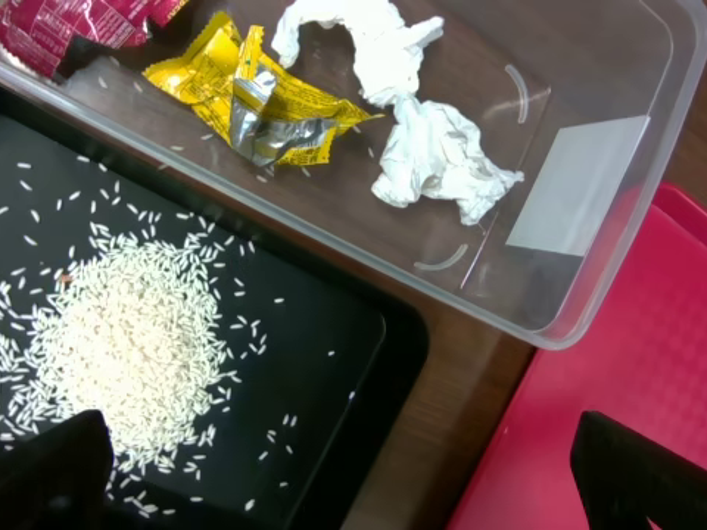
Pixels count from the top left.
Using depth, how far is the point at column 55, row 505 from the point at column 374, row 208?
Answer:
Roughly 23.3 centimetres.
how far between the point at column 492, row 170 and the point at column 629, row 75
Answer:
Roughly 8.6 centimetres.
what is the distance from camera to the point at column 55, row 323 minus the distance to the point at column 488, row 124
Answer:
Roughly -6.8 centimetres.
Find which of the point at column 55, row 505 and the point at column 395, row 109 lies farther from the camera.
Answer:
The point at column 395, row 109.
